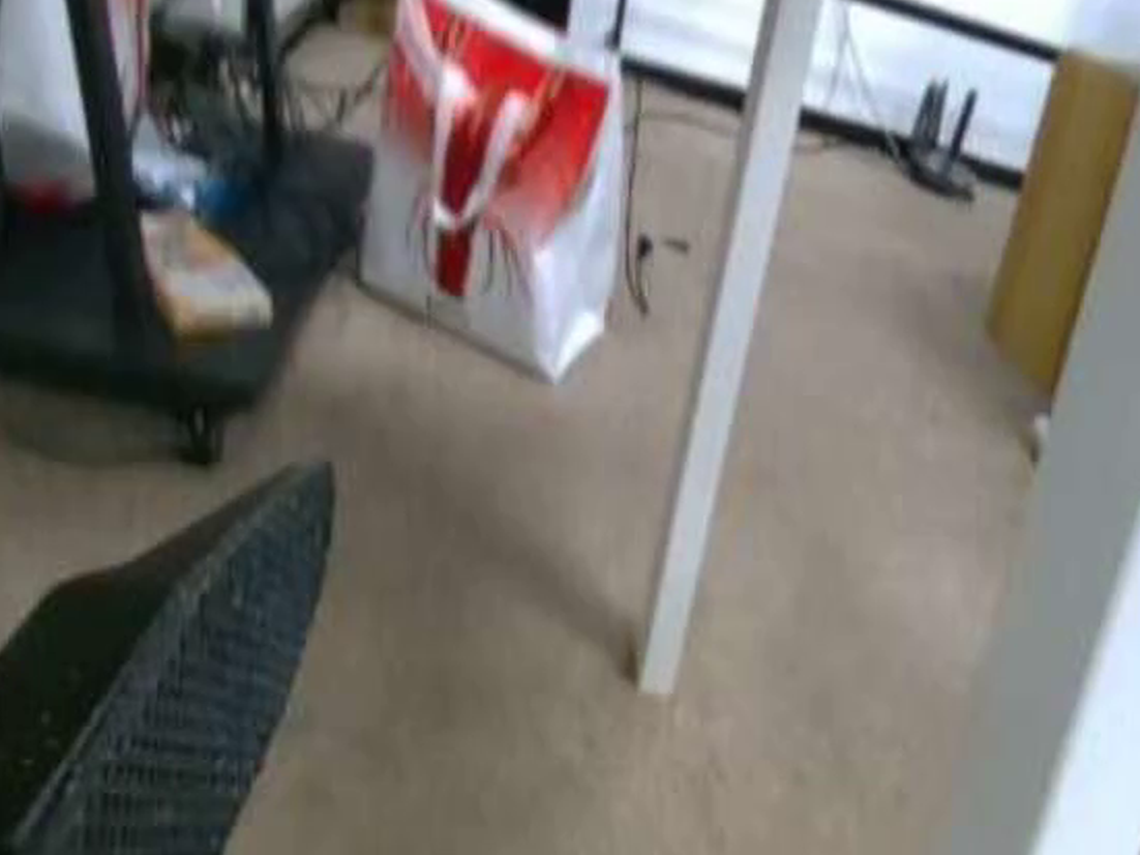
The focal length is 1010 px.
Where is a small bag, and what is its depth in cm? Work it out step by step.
Position in the image: (491, 224)
Opposite edges: (377, 153), (621, 189)
Size in pixels = √((621 − 377)² + (189 − 153)²) = 247 px
Actual size ≈ 30.9 cm
Distance = focal length × actual size ÷ size in pixels = 1010 × 30.9 ÷ 247 = 126.4 cm
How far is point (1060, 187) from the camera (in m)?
1.737
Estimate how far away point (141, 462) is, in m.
0.928
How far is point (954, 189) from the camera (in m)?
2.808
